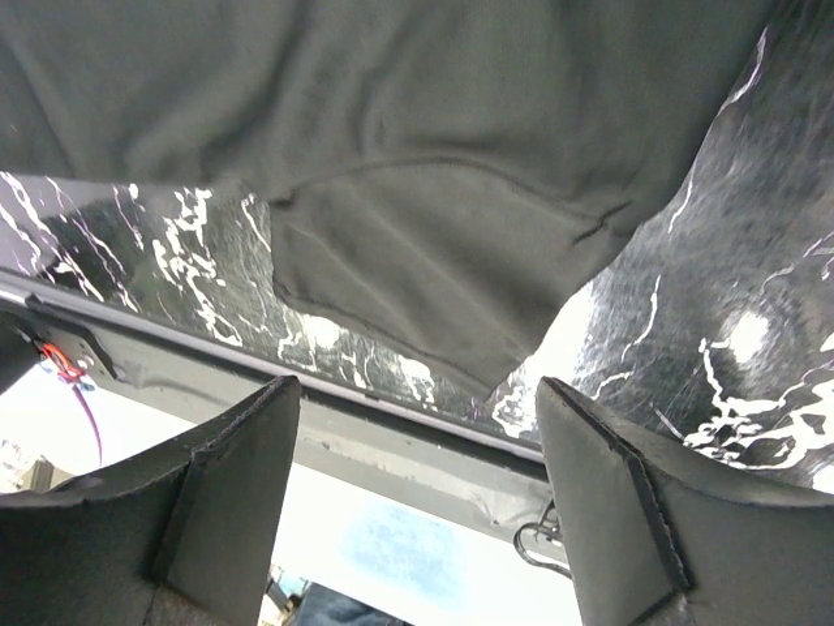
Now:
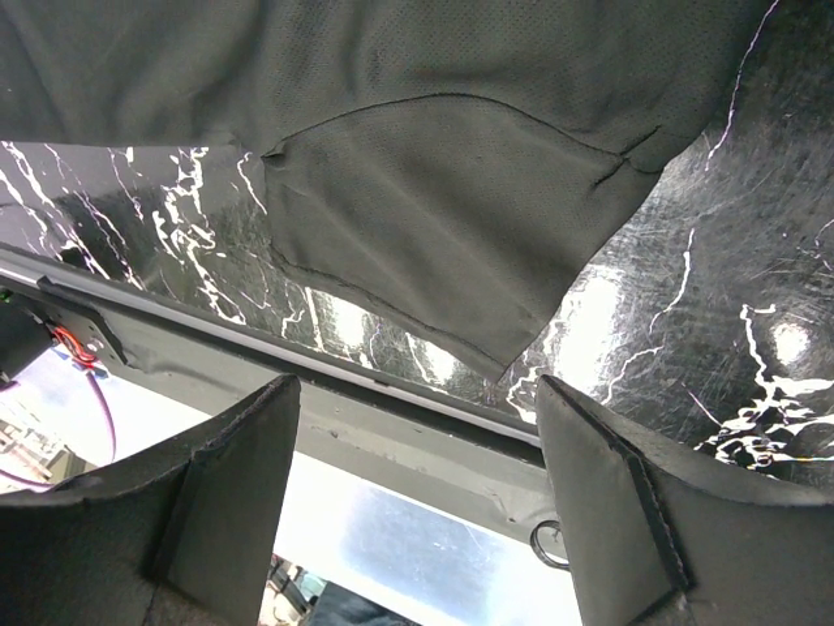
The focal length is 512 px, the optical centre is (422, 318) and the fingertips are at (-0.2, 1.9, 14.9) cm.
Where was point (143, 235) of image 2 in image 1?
[142, 262]
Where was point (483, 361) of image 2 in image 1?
[471, 383]
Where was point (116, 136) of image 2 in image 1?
[124, 175]
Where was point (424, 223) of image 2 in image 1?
[420, 264]
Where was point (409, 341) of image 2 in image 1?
[402, 362]
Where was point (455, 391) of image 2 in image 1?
[444, 408]
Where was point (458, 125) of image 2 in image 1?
[455, 185]
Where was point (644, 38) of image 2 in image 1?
[620, 129]
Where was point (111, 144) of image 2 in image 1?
[117, 181]
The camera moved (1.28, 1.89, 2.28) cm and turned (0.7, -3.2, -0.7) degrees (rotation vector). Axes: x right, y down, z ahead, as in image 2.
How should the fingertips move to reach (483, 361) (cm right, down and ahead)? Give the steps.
Match in image 1: (471, 383)
Lens distortion: small
Corrected for the turn = (471, 383) rotated by (-0.7, 3.2, 0.7) degrees = (499, 391)
Parallax in y = 391 − 361 = 30 px
Pixels from centre = 391 − 318 = 73 px
Depth = (focal length × move down − pixels from centre × move ahead) / parallax = (512 × 1.89 − 73 × 2.28) / 30 = (967.68 − 166.44) / 30 = 801.24 / 30 = 26.7 cm
Right of the camera = (x − centre x) × depth / focal length = (483 − 422) × 26.7 / 512 = 3.2 cm
Down from the camera = (y − centre y) × depth / focal length = (361 − 318) × 26.7 / 512 = 2.2 cm
From the fingertips = (right, down, depth) − fingertips = (3.2, 2.2, 26.7) − (-0.2, 1.9, 14.9) = (3.4, 0.3, 11.8) cm
Between the fingers? no
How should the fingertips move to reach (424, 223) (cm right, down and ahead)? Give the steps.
Match in image 1: (420, 264)
Lens distortion: small
Corrected for the turn = (420, 264) rotated by (-0.7, 3.2, 0.7) degrees = (449, 270)
Parallax in y = 270 − 223 = 47 px
Pixels from centre = 270 − 318 = -48 px
Depth = (focal length × move down − pixels from centre × move ahead) / parallax = (512 × 1.89 − (-48) × 2.28) / 47 = (967.68 − (-109.44)) / 47 = 1077.12 / 47 = 22.9 cm
Right of the camera = (x − centre x) × depth / focal length = (424 − 422) × 22.9 / 512 = 0.1 cm
Down from the camera = (y − centre y) × depth / focal length = (223 − 318) × 22.9 / 512 = -4.2 cm
From the fingertips = (right, down, depth) − fingertips = (0.1, -4.2, 22.9) − (-0.2, 1.9, 14.9) = (0.3, -6.1, 8.0) cm
Between the fingers? no
